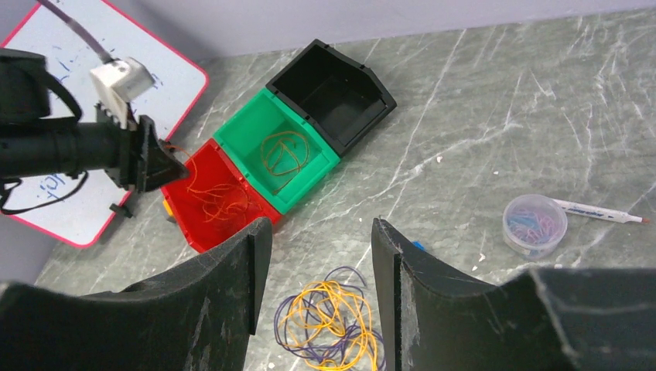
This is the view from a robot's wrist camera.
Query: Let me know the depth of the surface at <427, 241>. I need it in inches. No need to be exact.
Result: 17 inches.
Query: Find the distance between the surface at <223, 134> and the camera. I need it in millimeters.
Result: 556 millimeters.
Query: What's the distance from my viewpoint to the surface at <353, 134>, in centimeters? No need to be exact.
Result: 51 centimeters.
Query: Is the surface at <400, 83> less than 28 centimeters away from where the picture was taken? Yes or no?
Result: No.
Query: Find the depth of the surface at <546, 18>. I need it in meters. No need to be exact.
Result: 0.51 meters.
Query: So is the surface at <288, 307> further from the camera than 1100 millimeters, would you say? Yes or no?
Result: No.
